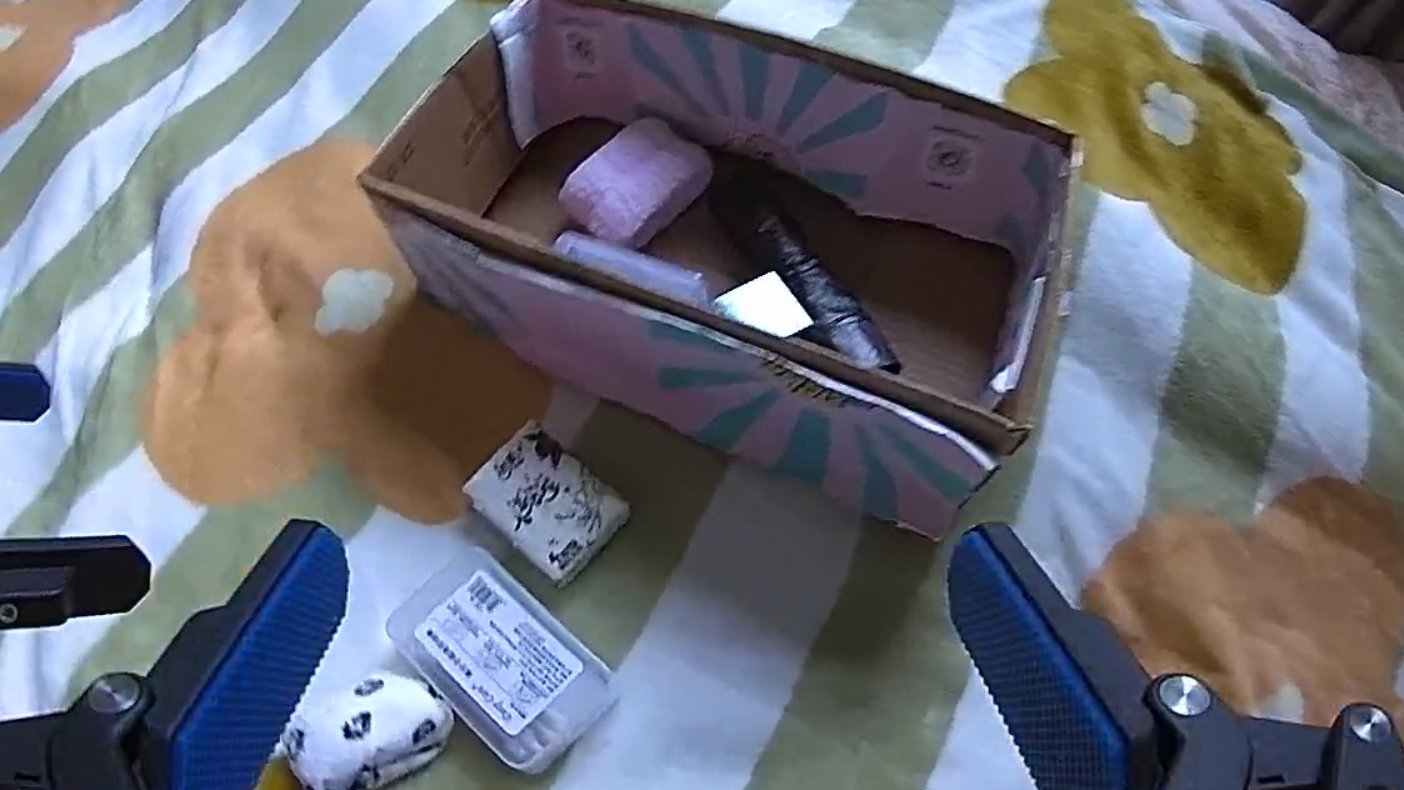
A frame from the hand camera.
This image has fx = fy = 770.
Planning a pinch grasp: is the small patterned white block at pixel column 531, row 489 narrower than the 10cm finger gap?
yep

Now find how far the cardboard box at pixel column 928, row 195 is from the small patterned white block at pixel column 531, row 489. Use a full sentence.
Between the small patterned white block at pixel column 531, row 489 and the cardboard box at pixel column 928, row 195, the distance is 25.3cm.

Compute the depth of the cardboard box at pixel column 928, row 195 in camera coordinates. Use a full sentence.
The distance from the camera to the cardboard box at pixel column 928, row 195 comes out to 38.7cm.

